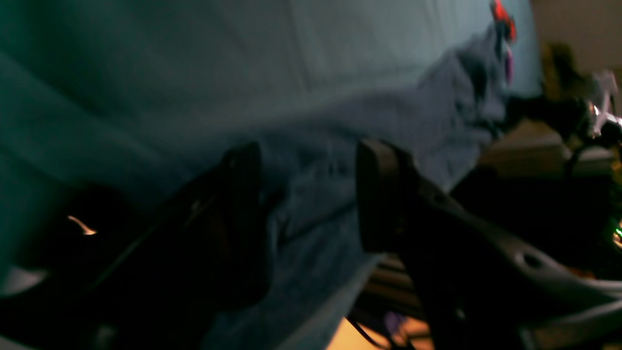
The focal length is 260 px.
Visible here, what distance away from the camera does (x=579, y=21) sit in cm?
125.6

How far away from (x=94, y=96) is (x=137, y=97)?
0.053 feet

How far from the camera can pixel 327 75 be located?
0.692ft

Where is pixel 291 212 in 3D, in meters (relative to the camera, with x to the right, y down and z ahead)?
(-0.015, 0.021, 0.161)

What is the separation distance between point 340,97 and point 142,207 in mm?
157

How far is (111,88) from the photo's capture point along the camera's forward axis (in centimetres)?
11.9

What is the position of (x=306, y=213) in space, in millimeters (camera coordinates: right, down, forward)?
(-6, 23, 168)

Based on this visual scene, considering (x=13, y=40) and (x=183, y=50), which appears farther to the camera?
(x=183, y=50)

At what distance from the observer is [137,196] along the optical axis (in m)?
0.126

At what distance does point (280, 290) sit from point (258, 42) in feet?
0.537

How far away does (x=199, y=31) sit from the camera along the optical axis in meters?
0.143

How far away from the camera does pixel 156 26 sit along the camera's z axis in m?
0.129

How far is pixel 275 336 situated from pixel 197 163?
0.395 feet

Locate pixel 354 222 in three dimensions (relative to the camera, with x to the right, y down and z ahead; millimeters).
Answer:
(33, 38, 225)

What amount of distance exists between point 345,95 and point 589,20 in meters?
1.779

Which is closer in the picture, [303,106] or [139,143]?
[139,143]

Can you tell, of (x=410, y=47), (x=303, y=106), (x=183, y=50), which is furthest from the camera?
(x=410, y=47)

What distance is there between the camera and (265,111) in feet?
0.565

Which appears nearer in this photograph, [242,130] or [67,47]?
[67,47]

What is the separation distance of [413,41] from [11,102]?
1.098 ft

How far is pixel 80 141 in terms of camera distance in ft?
0.369

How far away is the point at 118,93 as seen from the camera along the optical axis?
121mm

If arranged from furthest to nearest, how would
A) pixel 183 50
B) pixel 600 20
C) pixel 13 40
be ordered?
pixel 600 20
pixel 183 50
pixel 13 40
